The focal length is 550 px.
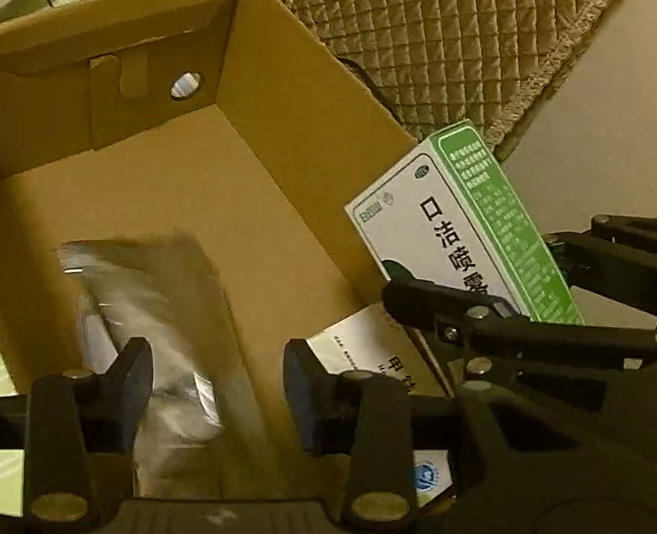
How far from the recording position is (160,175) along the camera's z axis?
371 mm

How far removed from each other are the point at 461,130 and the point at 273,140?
21.2cm

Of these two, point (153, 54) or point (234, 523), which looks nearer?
point (234, 523)

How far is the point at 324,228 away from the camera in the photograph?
375mm

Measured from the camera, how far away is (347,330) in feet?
1.077

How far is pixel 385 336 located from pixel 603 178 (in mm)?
541

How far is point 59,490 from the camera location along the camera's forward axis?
0.062 m

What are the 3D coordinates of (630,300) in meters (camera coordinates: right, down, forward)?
(0.113, 0.015, 0.180)

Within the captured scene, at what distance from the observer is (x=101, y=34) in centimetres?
27.6

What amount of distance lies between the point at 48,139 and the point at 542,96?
64.7cm

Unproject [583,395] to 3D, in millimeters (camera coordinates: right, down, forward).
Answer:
(68, 34, 130)

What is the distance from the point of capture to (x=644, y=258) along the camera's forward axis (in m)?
0.171

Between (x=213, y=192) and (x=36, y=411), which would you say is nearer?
(x=36, y=411)

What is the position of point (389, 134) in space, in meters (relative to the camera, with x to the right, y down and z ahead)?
(0.033, -0.069, 0.283)

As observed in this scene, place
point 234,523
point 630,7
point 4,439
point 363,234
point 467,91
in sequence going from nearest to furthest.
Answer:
point 234,523 < point 4,439 < point 363,234 < point 630,7 < point 467,91

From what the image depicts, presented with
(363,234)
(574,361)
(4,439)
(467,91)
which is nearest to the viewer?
(4,439)

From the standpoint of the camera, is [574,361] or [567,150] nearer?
[574,361]

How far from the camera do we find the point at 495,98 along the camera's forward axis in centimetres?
66.6

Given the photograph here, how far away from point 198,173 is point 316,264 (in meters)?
0.106

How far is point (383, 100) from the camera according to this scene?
797 mm

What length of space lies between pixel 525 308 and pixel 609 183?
25.12 inches

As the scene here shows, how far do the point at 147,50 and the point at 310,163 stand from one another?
129mm

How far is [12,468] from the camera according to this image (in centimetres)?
25.3
